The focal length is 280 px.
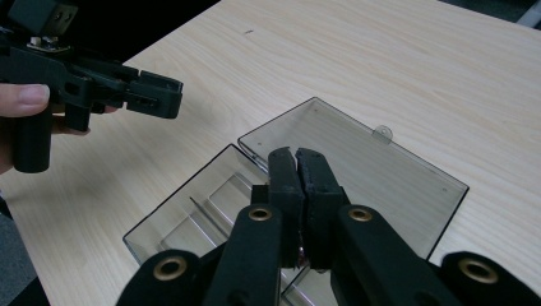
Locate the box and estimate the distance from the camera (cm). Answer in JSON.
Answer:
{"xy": [192, 216], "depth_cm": 27.3}

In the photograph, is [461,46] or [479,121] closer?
[479,121]

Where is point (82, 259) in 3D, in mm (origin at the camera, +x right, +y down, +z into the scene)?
(-182, 104, 267)

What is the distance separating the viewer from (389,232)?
0.210 ft

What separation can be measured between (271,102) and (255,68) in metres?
0.069

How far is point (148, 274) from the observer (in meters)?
0.055

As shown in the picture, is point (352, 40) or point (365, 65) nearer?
point (365, 65)

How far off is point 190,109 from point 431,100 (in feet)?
0.946

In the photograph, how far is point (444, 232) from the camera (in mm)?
238

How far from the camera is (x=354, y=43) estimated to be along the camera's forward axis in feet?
1.248

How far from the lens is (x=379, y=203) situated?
258 millimetres

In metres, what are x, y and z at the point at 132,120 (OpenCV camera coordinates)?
(-0.178, -0.042, 0.357)

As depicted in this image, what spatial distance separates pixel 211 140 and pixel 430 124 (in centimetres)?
24.3

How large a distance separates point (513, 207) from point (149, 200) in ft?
1.130

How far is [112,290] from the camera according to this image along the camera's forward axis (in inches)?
9.77

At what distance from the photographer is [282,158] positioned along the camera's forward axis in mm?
101

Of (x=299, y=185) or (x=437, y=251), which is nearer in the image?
(x=299, y=185)

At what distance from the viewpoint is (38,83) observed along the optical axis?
189 millimetres
